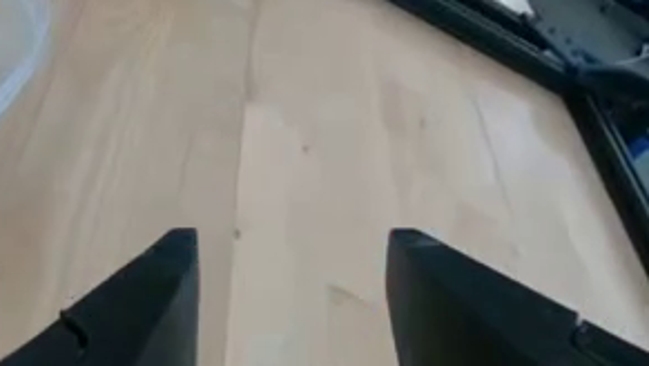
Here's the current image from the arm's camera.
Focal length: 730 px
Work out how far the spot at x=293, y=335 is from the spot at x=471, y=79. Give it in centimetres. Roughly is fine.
32 cm
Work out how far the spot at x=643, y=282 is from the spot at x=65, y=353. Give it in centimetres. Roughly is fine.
48 cm
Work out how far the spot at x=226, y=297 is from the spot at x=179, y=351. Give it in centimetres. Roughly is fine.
19 cm
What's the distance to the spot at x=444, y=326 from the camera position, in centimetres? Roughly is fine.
9 cm
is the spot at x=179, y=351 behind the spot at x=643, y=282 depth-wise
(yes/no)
no
